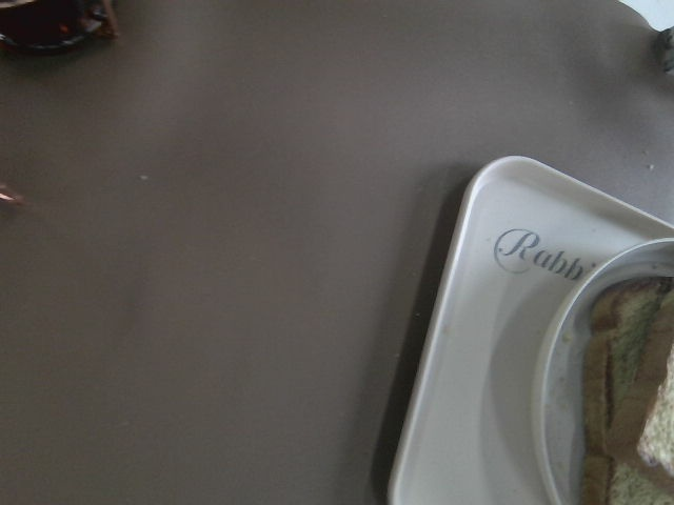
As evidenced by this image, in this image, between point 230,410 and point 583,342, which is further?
point 583,342

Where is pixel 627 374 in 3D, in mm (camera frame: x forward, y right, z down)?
(273, 162, 66)

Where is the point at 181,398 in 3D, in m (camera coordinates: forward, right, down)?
(0.213, -0.068, 0.062)

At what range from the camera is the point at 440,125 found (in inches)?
11.07

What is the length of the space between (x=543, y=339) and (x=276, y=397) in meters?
0.156

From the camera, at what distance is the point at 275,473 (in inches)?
8.71

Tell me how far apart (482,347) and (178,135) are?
0.626ft

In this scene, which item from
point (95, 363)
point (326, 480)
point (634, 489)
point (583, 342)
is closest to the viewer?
point (95, 363)

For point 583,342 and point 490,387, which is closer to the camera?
point 490,387

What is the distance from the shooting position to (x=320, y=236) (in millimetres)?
242

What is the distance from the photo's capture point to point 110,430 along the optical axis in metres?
0.208

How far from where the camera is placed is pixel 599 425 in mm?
267

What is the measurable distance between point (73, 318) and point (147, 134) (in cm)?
8.9

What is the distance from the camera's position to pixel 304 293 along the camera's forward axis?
0.235m

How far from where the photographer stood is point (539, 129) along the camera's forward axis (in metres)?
0.301

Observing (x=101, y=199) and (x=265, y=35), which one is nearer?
(x=101, y=199)

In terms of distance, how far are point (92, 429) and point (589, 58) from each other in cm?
36.5

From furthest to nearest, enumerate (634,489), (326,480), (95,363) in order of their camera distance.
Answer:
(634,489) > (326,480) > (95,363)

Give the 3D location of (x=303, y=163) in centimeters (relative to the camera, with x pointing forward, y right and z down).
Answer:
(24.8, -1.7, -4.6)

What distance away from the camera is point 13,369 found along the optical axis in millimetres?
201

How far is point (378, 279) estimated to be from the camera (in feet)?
0.824

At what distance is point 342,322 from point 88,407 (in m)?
0.117

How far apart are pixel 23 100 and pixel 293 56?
0.129 meters
